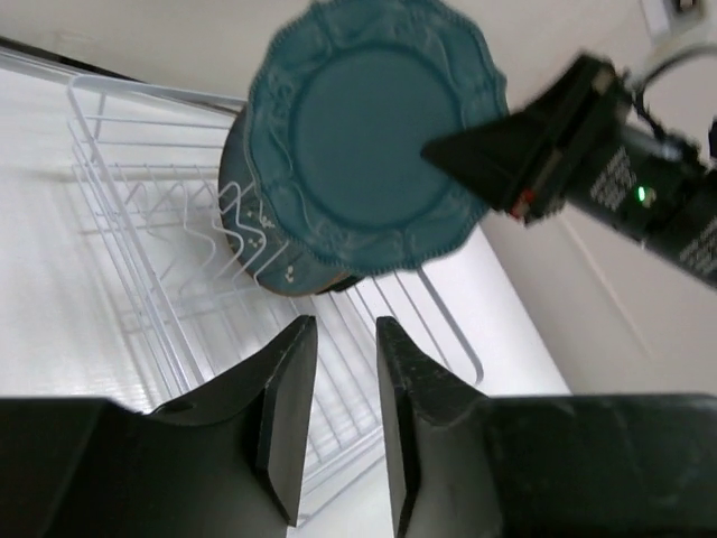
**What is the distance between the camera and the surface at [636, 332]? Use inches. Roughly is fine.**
31 inches

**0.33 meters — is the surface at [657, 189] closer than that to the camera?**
Yes

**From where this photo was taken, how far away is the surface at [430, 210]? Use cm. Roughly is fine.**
32 centimeters

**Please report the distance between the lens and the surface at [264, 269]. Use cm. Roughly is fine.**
48 centimeters

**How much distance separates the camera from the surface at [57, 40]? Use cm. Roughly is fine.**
50 centimeters

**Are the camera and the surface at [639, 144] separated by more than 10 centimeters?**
Yes

